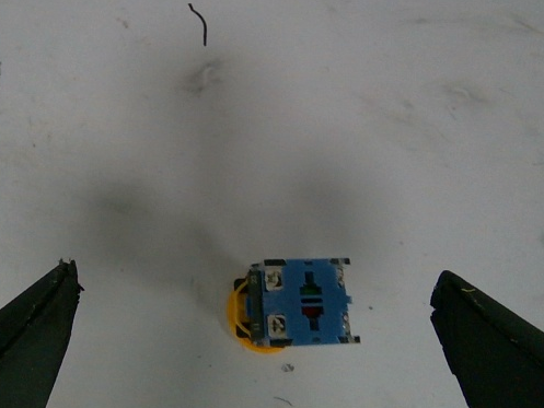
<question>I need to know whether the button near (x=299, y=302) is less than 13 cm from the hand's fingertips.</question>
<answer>Yes</answer>
